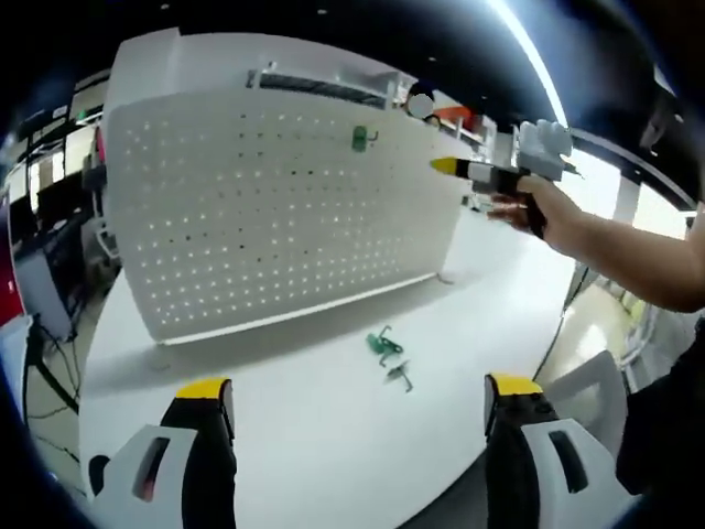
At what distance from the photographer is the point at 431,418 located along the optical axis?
0.872 ft

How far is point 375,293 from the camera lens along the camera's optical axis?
524 mm

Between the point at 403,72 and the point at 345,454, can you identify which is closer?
the point at 345,454

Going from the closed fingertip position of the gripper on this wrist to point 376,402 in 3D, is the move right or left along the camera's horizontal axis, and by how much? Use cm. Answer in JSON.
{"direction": "right", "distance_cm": 3.0}

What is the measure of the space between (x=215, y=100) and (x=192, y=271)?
0.233 m

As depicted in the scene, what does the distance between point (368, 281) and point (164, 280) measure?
38.6 cm

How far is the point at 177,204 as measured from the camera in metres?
0.225

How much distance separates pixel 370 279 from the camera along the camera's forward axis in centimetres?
49.6

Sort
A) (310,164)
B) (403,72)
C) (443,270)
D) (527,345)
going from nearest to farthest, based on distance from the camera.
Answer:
(310,164) → (527,345) → (443,270) → (403,72)

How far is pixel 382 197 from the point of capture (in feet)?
1.342

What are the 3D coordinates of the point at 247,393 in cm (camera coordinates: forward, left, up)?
(26.4, 15.0, -17.0)

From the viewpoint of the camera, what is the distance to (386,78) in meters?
2.272

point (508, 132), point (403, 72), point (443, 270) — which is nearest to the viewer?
point (443, 270)

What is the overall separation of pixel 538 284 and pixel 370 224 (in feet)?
2.375

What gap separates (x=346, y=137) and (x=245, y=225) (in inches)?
7.76

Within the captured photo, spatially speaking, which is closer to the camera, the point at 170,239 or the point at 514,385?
the point at 514,385

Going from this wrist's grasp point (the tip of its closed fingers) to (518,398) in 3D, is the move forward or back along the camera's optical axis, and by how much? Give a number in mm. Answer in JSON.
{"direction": "back", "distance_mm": 53}

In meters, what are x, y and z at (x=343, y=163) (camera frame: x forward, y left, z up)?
(0.334, 0.020, 0.163)

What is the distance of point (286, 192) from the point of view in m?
0.309

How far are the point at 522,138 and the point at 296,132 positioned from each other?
0.950 feet

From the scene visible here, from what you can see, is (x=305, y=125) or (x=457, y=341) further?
(x=457, y=341)

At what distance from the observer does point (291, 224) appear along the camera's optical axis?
0.338 meters

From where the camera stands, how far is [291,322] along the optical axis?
16.08 inches

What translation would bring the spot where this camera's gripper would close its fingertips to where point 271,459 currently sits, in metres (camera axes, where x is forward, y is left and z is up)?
(0.067, 0.095, -0.167)

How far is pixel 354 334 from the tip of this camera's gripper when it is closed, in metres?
0.287

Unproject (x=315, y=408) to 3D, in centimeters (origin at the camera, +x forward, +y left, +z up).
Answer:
(26.8, 5.4, -18.2)

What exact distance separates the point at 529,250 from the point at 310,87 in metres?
2.560
